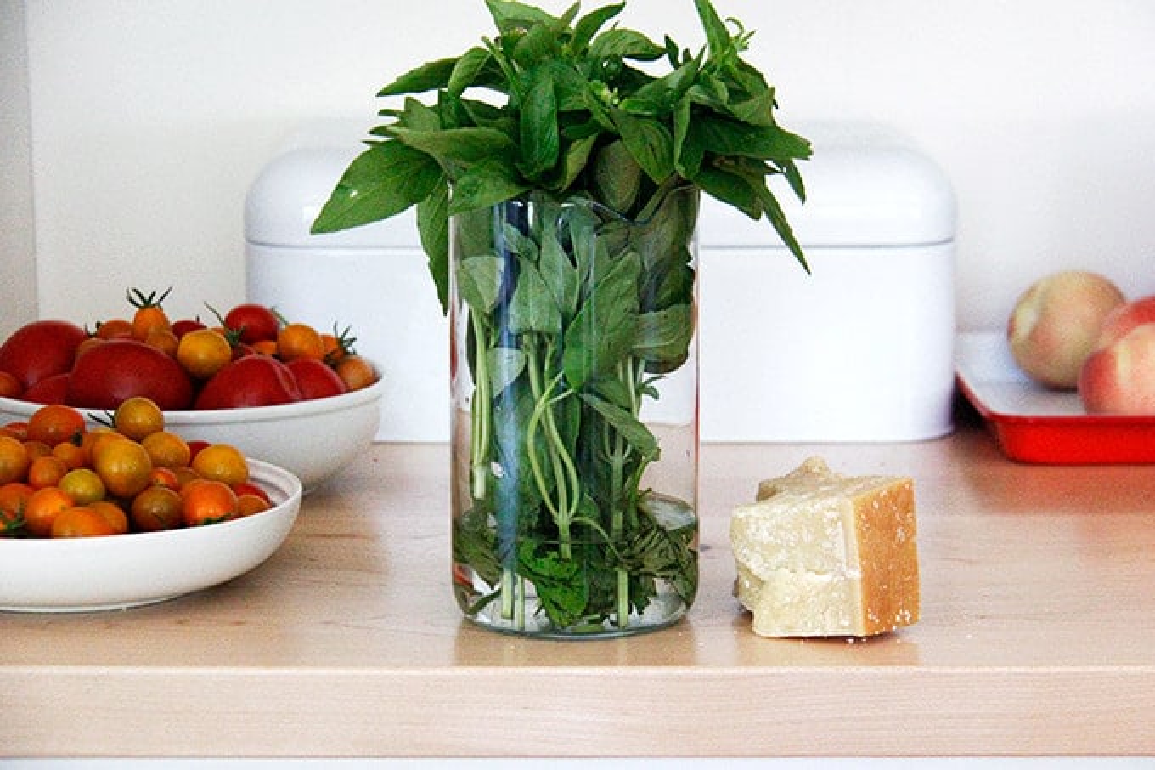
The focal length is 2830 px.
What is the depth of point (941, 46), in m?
1.811
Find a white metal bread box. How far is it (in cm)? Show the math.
Pixel: (749, 298)
Opposite edges: (250, 277), (953, 308)
Apparent size = sqrt((953 - 250)**2 + (308 - 277)**2) = 704 px
Actual size ~ 41.3 cm
Distance = focal length * actual size / apparent size = 2830 * 41.3 / 704 = 166.0 cm
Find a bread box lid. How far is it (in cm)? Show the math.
Pixel: (831, 215)
Opposite edges: (245, 204), (953, 199)
Apparent size = sqrt((953 - 245)**2 + (204 - 199)**2) = 708 px
Actual size ~ 41.2 cm
Distance = focal length * actual size / apparent size = 2830 * 41.2 / 708 = 164.7 cm
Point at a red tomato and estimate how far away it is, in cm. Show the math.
Pixel: (128, 376)
Opposite edges: (70, 374), (191, 381)
Apparent size = sqrt((191 - 70)**2 + (381 - 374)**2) = 121 px
Actual size ~ 6.3 cm
Distance = focal length * actual size / apparent size = 2830 * 6.3 / 121 = 147.3 cm
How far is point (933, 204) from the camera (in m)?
1.643
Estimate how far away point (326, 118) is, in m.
1.825
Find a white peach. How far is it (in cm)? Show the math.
Pixel: (1060, 325)
Opposite edges: (1026, 373), (1094, 274)
Apparent size = sqrt((1094 - 1026)**2 + (373 - 274)**2) = 120 px
Actual size ~ 7.4 cm
Distance = focal length * actual size / apparent size = 2830 * 7.4 / 120 = 174.5 cm
